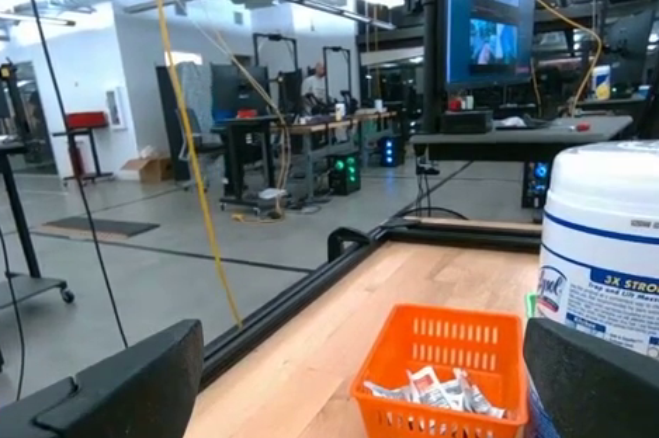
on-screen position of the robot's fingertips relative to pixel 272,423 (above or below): Above.
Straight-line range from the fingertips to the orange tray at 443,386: 0.282 meters.
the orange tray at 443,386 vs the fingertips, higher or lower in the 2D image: Lower.
